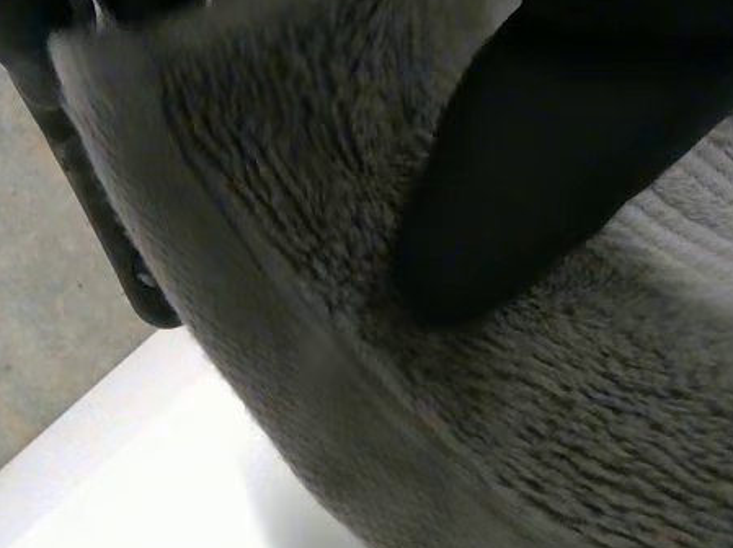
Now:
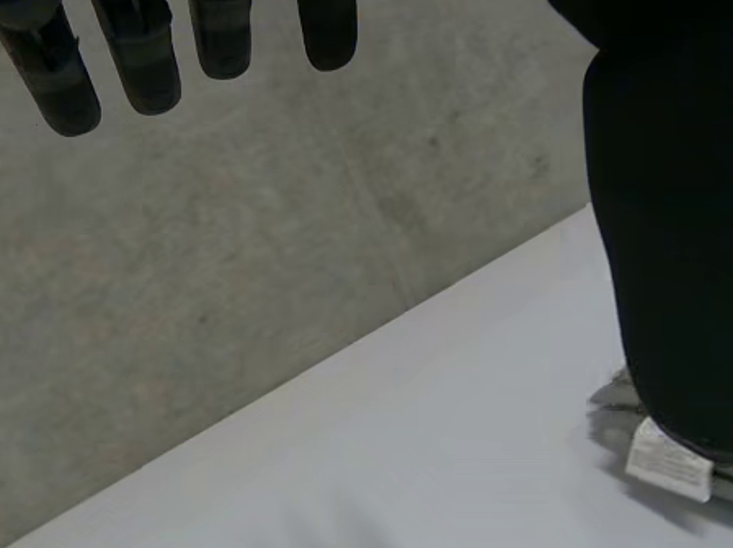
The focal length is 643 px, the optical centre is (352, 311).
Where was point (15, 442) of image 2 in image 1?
[11, 315]
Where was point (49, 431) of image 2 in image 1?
[49, 295]
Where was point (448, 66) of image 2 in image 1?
out of view
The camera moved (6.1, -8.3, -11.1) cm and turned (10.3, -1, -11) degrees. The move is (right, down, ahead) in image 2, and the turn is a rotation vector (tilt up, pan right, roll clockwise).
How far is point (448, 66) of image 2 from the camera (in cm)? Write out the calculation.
Match in image 1: out of view, so can't triangulate
Depth ≈ 69.3 cm
